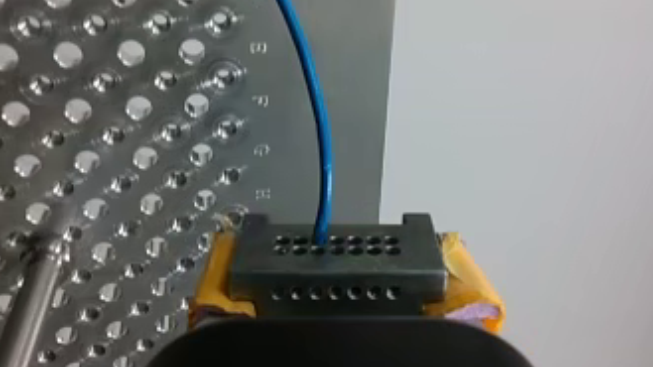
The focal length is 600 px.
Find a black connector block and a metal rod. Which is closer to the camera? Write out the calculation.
Black connector block: pixel (340, 258), depth ≈ 11.4 cm
Metal rod: pixel (26, 312), depth ≈ 19.7 cm
Compare the depths: 11.4 < 19.7
Closer: black connector block
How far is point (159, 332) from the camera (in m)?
0.257
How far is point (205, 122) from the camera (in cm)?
21.8
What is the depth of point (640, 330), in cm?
136.6
